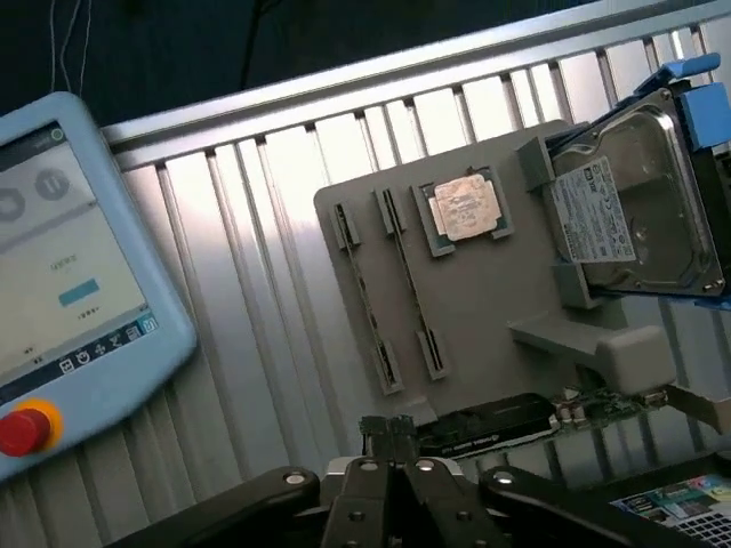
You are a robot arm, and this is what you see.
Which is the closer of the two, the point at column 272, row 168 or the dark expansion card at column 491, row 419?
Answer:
The dark expansion card at column 491, row 419 is closest.
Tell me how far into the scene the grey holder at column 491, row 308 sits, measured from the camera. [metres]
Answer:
Around 0.345 m.
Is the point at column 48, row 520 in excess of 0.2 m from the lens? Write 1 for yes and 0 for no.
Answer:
1
